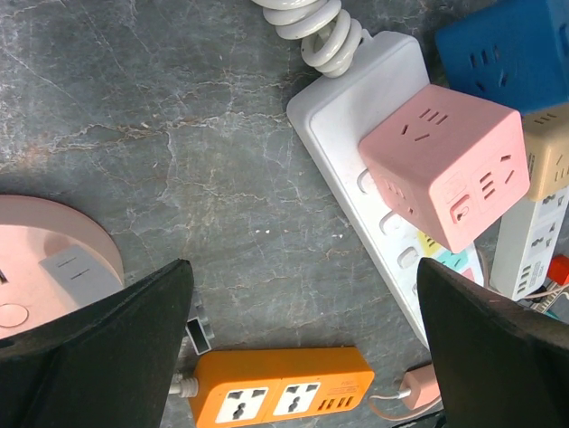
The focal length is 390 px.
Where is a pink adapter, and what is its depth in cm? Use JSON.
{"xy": [443, 151], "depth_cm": 18.5}
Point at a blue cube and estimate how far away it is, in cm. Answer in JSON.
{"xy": [517, 50], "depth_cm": 19.7}
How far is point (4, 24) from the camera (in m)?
0.15
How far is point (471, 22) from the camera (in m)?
0.21
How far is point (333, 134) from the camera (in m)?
0.21
